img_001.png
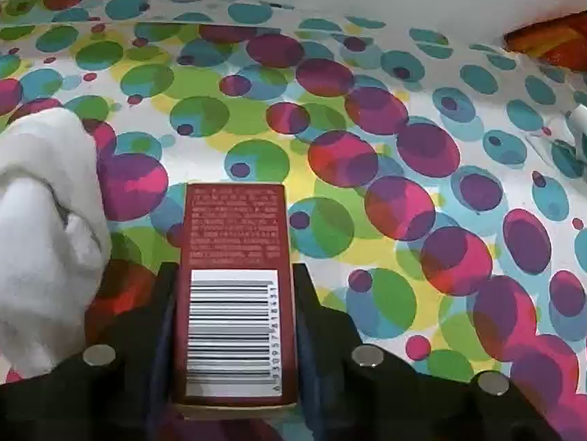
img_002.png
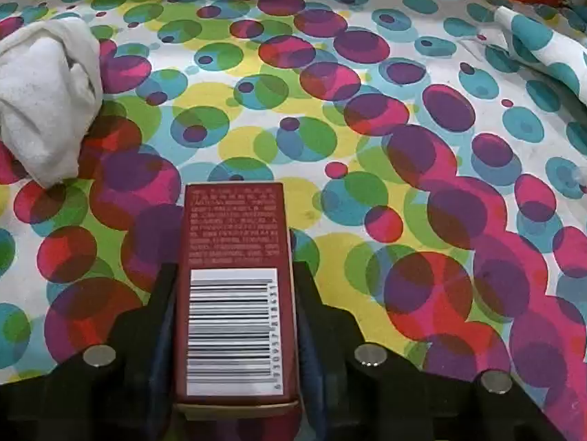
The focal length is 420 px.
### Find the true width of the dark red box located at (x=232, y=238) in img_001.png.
1.1 inches

